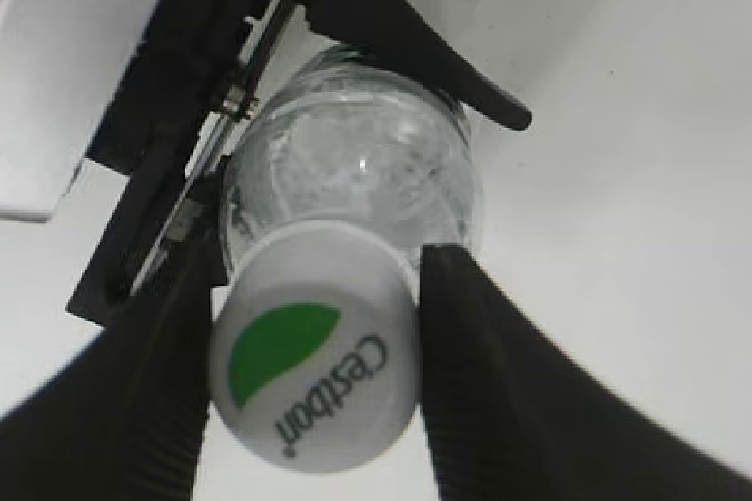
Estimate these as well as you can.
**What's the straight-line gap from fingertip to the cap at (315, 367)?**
0.030 meters

